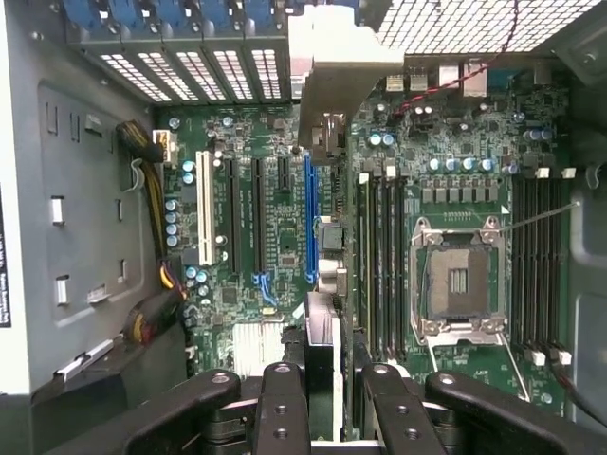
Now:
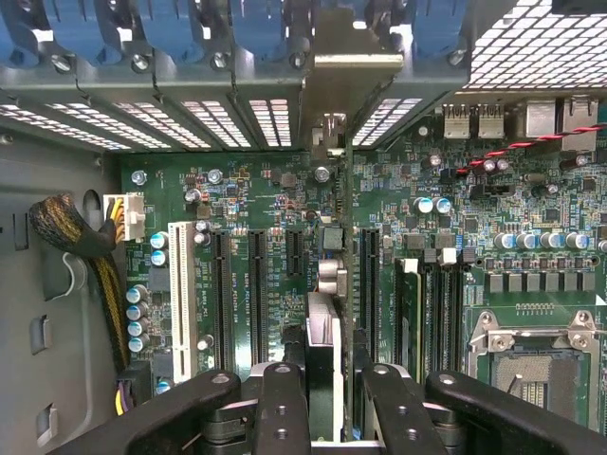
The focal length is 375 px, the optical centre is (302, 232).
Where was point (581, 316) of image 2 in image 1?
[491, 221]
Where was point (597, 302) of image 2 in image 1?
[502, 211]
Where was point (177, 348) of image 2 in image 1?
[202, 240]
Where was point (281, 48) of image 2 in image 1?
[269, 18]
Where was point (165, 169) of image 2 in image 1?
[192, 117]
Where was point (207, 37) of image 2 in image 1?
[230, 14]
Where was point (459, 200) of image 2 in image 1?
[401, 137]
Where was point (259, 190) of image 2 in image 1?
[258, 131]
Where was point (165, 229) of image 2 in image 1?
[193, 158]
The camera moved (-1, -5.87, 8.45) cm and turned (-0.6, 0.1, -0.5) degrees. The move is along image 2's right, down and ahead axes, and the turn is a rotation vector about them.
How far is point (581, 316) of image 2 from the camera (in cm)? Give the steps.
In image 1: (491, 221)
Lens distortion: small
Corrected for the turn = (491, 221) rotated by (0.6, -0.1, 0.5) degrees = (490, 219)
Parallax in y = 219 - 316 = -97 px
Pixels from centre = 219 - 232 = -13 px
Depth = (focal length × move down - pixels from centre × move ahead) / parallax = (375 × (-5.87) - (-13) × 8.45) / (-97) = (-2201.25 - (-109.85)) / (-97) = -2091.4 / (-97) = 21.6 cm
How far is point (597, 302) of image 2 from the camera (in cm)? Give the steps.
In image 1: (502, 211)
Lens distortion: small
Corrected for the turn = (502, 211) rotated by (0.6, -0.1, 0.5) degrees = (501, 209)
Parallax in x = 501 - 597 = -96 px
Pixels from centre = 501 - 302 = 199 px
Depth = (focal length × move right - pixels from centre × move ahead) / parallax = (375 × (-1) - 199 × 8.45) / (-96) = (-375 - 1681.55) / (-96) = -2056.55 / (-96) = 21.4 cm
